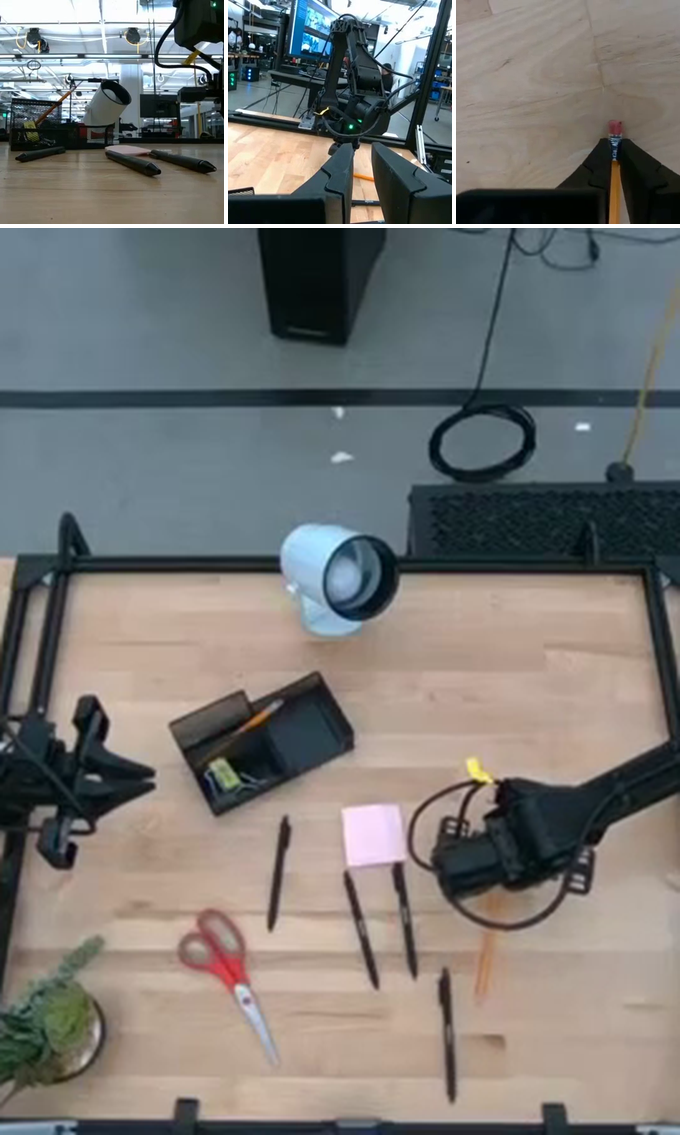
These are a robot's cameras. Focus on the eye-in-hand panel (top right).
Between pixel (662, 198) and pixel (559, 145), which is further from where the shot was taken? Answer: Pixel (559, 145)
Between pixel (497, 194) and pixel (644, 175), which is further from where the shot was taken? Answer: Pixel (644, 175)
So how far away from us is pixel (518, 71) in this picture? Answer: 10.6 centimeters
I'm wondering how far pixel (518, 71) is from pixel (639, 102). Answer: 6.3 centimeters
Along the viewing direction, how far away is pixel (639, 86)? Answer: 9.6 centimeters
